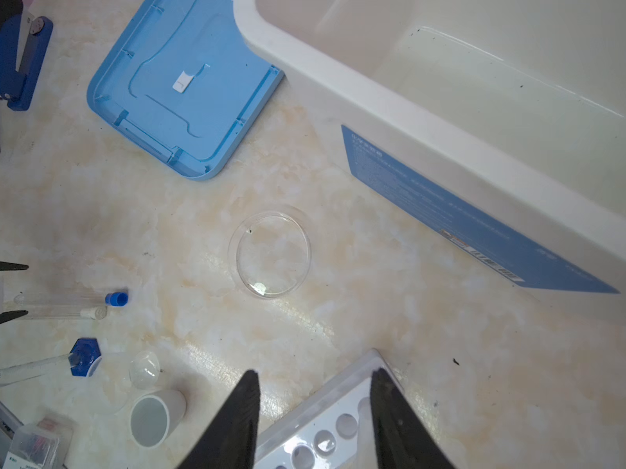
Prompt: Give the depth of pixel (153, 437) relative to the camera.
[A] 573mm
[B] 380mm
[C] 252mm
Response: [C] 252mm

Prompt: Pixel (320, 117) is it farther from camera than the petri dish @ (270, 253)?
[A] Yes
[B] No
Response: [B] No

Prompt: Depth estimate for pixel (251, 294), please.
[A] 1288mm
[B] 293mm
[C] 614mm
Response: [B] 293mm

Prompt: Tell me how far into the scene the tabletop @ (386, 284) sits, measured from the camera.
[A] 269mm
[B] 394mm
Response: [A] 269mm

